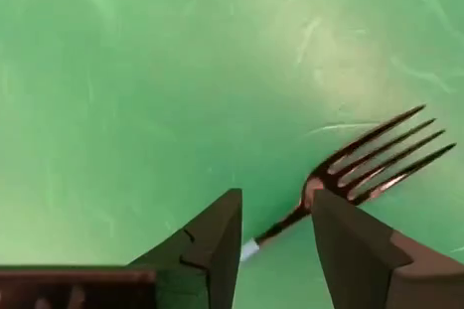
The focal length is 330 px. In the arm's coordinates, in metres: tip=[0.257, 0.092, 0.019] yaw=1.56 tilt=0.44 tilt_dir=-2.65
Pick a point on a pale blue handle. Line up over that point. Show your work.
Pale blue handle: at (250, 248)
Going straight down, the gripper lands at: (289, 192)
Offset right in the picture ≈ -0.017 m
Offset up in the picture ≈ -0.025 m
Picture right, in the arm's axes = (cos(yaw), sin(yaw)) = (cos(1.56), sin(1.56)) = (0.011, 1.000)
Picture up, in the arm's axes = (-sin(yaw), cos(yaw)) = (-1.000, 0.011)
Move = offset right × picture right + offset up × picture up = -0.017 × (0.011, 1.000) + (-0.025) × (-1.000, 0.011) = (0.025, -0.017) m
Target = tip + move = (0.257, 0.092) + (0.025, -0.017) = (0.282, 0.075) m
Distance to move = √(0.025² + (-0.017)²) = 0.030 m
Lined up before the move (within 0.02 m)? 0.030 ≥ 0.02, so no
